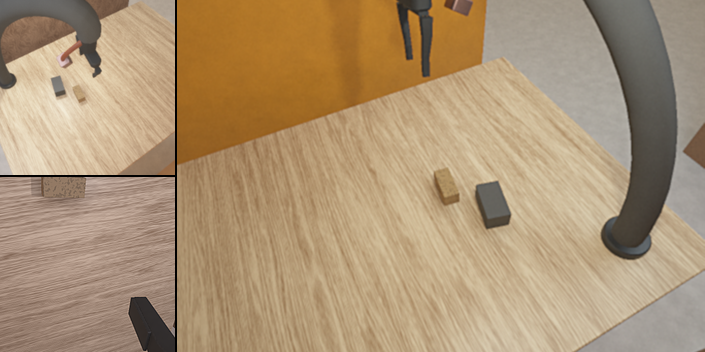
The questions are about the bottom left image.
- How far does the box at pixel (62, 186) lie from the point of view of this shot?
- 305 millimeters.
- Check which of the point at (5, 351) and the point at (164, 188) is farther from the camera.
- The point at (5, 351).
- I'm trying to tell which is farther from the camera, the point at (8, 261) or the point at (83, 304).
- The point at (83, 304).
